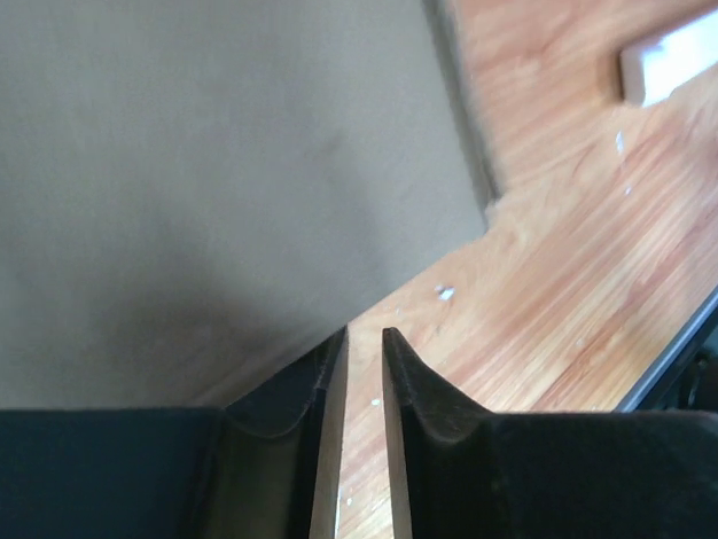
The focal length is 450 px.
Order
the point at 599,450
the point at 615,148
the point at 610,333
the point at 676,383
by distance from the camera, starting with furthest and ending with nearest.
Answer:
the point at 676,383, the point at 610,333, the point at 615,148, the point at 599,450

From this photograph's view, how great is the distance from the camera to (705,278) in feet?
1.212

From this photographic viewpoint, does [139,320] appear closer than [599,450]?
No

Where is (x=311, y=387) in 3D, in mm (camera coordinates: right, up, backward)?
(-10, -24, -90)

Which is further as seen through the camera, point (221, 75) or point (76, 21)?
point (221, 75)

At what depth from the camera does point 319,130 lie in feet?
0.546

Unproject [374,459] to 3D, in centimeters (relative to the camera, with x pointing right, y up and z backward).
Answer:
(0.7, -8.6, -20.0)

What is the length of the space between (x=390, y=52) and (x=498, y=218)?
0.305ft

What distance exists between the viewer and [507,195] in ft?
0.725

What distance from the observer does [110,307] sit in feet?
0.440

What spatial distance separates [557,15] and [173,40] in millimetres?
185

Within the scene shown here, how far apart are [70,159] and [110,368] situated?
6.2 centimetres

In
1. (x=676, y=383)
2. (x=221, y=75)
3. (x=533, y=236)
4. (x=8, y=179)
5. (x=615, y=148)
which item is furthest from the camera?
(x=676, y=383)

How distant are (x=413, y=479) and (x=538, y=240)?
213mm

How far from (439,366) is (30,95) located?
18.3cm

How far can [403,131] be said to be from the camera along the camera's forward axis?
18.6cm

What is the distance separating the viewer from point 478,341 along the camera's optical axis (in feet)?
0.741

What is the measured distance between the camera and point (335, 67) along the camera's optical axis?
16.7 centimetres

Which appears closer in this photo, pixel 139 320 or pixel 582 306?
pixel 139 320

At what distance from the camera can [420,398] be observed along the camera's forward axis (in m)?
0.085

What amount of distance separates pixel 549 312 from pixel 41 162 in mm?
244

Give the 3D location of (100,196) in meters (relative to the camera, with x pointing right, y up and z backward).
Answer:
(-0.076, 0.021, -0.132)

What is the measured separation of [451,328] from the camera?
0.700ft
